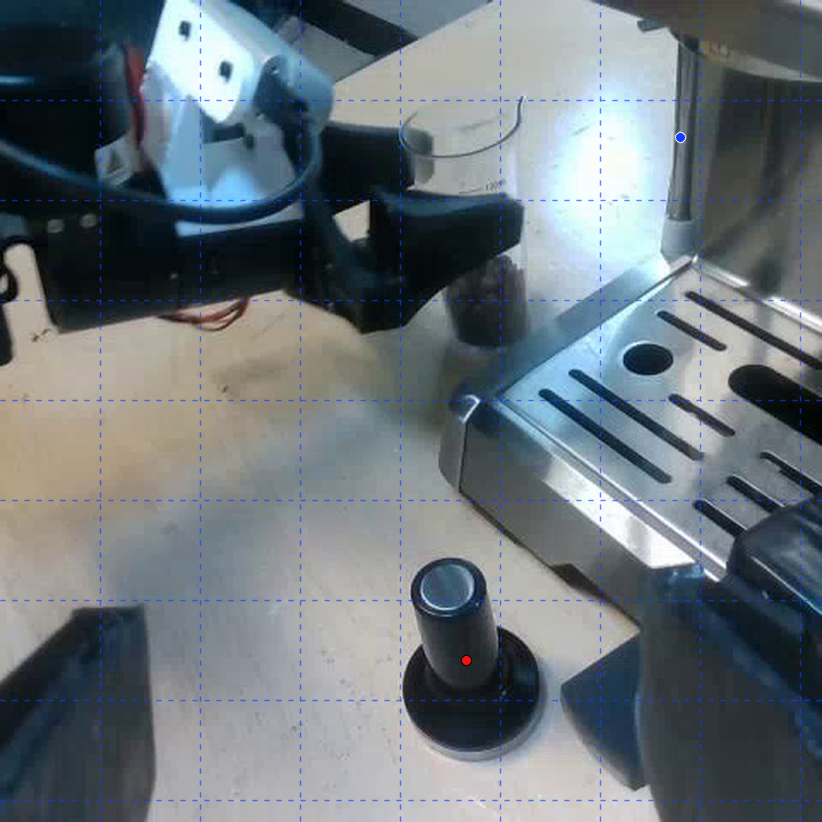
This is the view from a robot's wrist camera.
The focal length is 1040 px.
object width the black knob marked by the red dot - 5 cm
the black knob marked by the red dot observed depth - 35 cm
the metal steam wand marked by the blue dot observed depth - 39 cm
